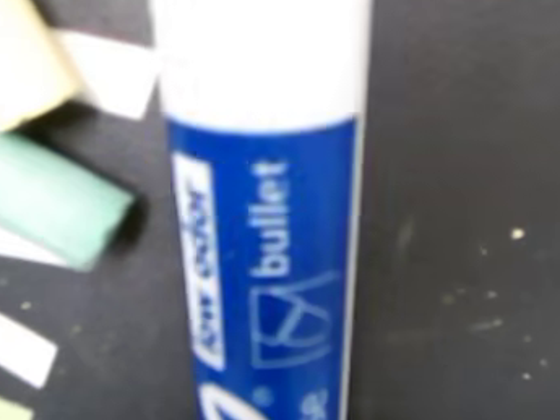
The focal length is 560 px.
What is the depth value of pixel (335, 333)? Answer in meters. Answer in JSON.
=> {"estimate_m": 0.057}
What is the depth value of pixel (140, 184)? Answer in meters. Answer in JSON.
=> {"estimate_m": 0.066}
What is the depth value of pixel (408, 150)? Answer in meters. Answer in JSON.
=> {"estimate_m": 0.063}
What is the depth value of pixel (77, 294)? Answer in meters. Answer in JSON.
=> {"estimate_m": 0.073}
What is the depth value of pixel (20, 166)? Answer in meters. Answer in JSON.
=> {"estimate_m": 0.058}
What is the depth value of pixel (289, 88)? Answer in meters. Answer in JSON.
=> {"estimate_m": 0.043}
